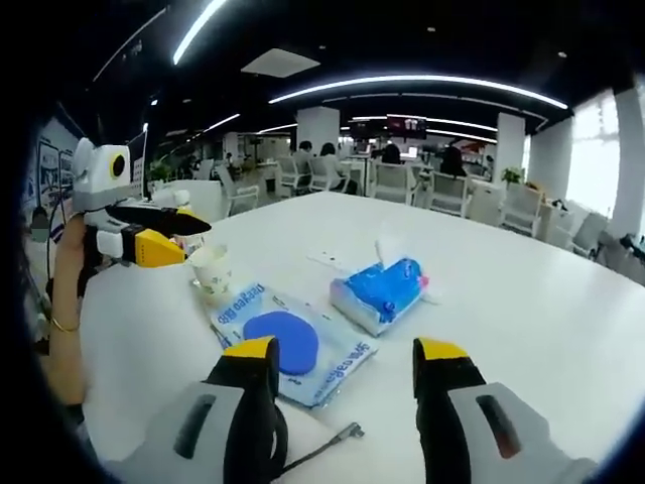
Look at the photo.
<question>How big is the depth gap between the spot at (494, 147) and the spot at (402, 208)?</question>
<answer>3.04 metres</answer>
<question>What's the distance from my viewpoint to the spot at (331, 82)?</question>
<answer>3.35 metres</answer>
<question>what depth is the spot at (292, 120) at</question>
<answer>4.88 metres</answer>
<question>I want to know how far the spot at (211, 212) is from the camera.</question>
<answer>1.86 metres</answer>
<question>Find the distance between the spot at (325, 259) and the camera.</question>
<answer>0.46 metres</answer>
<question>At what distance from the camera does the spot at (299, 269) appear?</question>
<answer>0.42 metres</answer>
